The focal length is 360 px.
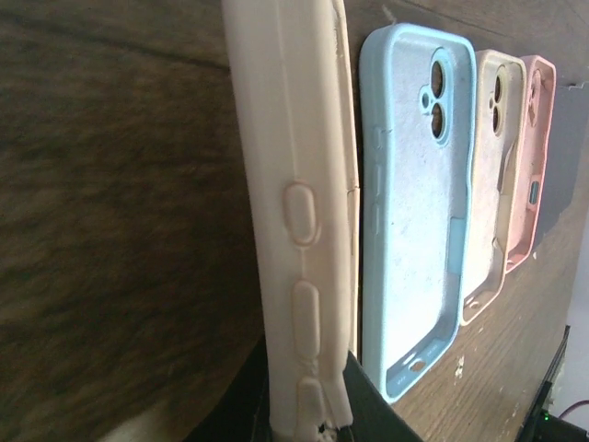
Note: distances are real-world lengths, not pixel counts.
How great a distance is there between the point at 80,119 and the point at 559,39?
0.39 meters

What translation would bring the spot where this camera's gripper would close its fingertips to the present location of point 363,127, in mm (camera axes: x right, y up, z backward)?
(22, 68, -28)

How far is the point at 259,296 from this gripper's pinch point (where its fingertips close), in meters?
0.02

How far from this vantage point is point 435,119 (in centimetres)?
15.9

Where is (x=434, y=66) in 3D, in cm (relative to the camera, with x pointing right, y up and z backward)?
(5.8, 6.7, -15.2)

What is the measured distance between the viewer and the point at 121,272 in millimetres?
75

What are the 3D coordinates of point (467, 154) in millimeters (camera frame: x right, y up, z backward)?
(86, 35, -181)

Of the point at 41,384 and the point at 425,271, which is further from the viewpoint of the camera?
the point at 425,271

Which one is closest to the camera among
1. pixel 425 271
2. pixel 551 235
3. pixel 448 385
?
pixel 425 271

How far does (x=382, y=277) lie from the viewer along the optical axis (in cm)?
13.7

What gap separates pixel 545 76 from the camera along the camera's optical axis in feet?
0.88

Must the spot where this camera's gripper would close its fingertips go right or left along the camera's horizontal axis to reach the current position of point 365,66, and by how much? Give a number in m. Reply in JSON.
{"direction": "right", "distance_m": 0.021}

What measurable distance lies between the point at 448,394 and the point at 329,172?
0.26 meters

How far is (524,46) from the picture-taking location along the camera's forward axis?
0.813ft

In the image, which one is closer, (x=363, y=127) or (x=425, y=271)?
(x=363, y=127)

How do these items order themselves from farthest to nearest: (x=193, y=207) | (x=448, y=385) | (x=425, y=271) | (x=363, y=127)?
(x=448, y=385) > (x=425, y=271) > (x=363, y=127) > (x=193, y=207)

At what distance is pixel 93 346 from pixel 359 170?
0.10 meters

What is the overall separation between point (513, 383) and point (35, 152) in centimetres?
51.4

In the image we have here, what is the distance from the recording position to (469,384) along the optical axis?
0.936 ft

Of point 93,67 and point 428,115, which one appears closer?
point 93,67

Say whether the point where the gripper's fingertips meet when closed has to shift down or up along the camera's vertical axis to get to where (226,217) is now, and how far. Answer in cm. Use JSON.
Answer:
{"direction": "up", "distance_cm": 3.6}

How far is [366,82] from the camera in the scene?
118mm

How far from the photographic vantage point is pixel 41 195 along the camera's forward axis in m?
0.06

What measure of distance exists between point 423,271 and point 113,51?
15.3 cm

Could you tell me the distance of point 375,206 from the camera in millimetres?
129

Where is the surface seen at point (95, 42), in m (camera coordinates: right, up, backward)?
(-0.037, 0.033, -0.065)

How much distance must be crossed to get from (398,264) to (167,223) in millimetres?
105
